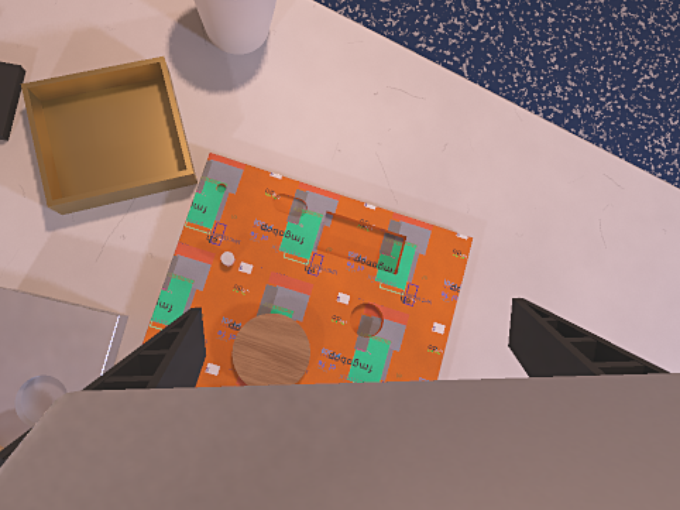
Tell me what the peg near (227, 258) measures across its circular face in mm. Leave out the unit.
9
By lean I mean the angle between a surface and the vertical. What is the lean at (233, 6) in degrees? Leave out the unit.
3
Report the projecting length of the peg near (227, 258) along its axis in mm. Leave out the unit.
8
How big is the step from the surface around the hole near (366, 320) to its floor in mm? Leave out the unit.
6
